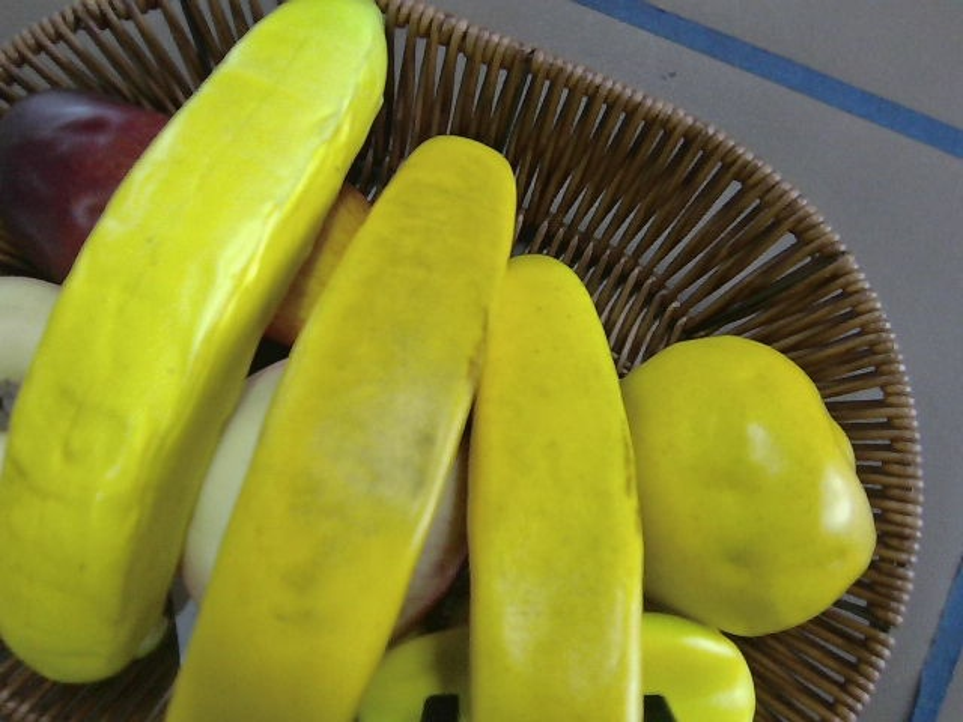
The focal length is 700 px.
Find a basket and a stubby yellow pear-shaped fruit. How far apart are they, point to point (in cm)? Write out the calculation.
Basket: pixel (689, 241), depth ~ 22.2 cm
Stubby yellow pear-shaped fruit: pixel (760, 533), depth ~ 15.7 cm
Offset across the image ~ 7.7 cm
Depth offset = 22.2 - 15.7 = 6.5 cm
Total distance = sqrt(offset across the image**2 + depth offset**2) = sqrt(7.7**2 + 6.5**2) = 10.1 cm
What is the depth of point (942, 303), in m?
0.239
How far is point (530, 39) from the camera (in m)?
0.249
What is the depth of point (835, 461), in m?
0.163
